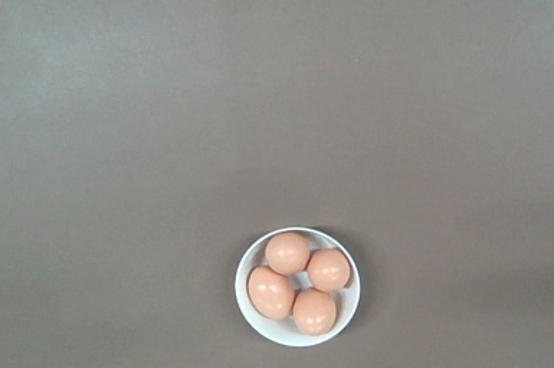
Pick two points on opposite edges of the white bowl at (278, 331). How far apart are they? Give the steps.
Actual size ≈ 12.1 cm
Opposite edges: (235, 286), (360, 286)
Size in the image = 360 − 235 = 125 px
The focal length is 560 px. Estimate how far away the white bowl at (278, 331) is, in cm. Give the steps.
Depth = focal length × actual size ÷ size in the image = 560 × 12.1 ÷ 125 = 54.2 cm
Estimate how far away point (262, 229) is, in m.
0.567
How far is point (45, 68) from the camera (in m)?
0.540
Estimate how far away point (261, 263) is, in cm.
56.4
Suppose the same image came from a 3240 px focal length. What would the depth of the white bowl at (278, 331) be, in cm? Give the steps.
Depth = focal length × actual size ÷ size in the image = 3240 × 12.1 ÷ 125 = 313.6 cm
